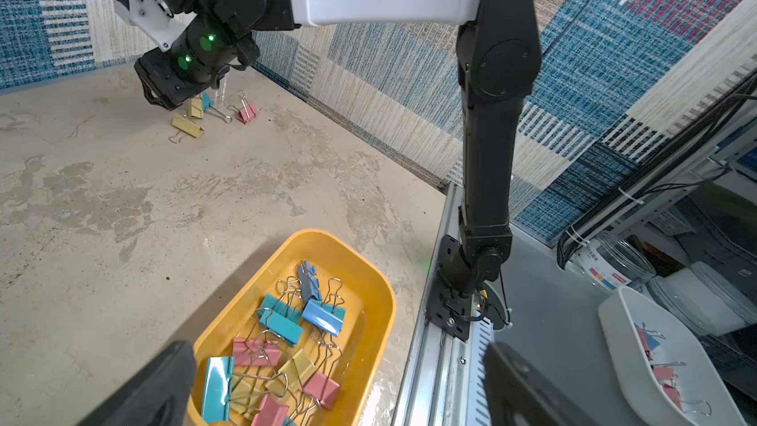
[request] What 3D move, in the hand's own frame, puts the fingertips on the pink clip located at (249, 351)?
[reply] 3.9 inches left, 8.3 inches down and 6.0 inches forward
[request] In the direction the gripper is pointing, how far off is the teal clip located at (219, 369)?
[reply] 4.9 inches
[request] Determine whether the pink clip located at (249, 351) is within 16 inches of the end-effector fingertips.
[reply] yes
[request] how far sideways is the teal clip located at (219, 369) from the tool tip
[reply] 4.7 inches left
